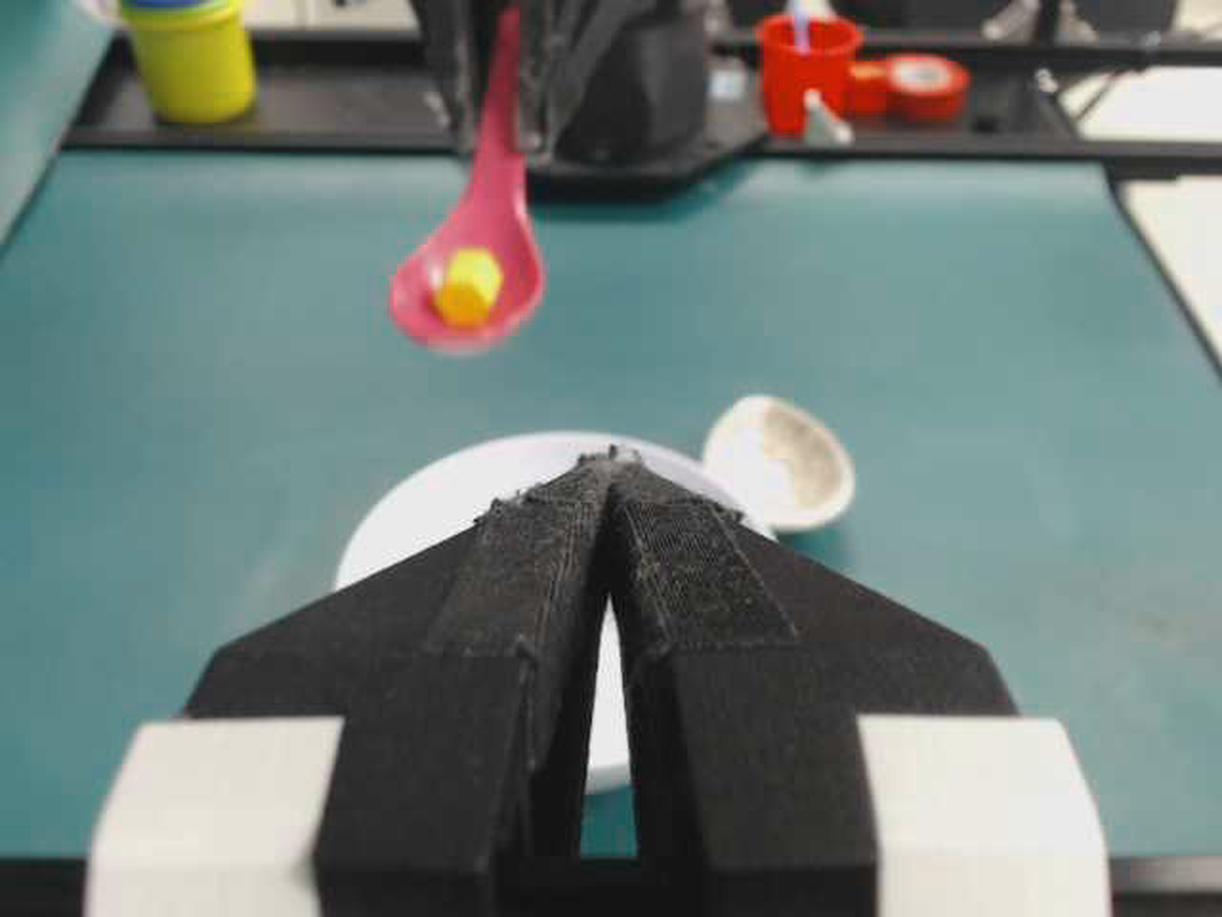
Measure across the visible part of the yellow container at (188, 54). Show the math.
True span ≈ 7.6 cm
Opposite edges: (136, 62), (252, 62)
Span in pixels = 252 - 136 = 116 px
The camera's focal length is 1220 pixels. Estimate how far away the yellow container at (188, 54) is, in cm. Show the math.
Depth = focal length * true span / span in pixels = 1220 * 7.6 / 116 = 79.9 cm
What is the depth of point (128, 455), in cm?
56.2
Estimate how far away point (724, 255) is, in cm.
70.9
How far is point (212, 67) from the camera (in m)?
0.812
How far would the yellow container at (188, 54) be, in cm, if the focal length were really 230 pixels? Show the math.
Depth = focal length * true span / span in pixels = 230 * 7.6 / 116 = 15.1 cm
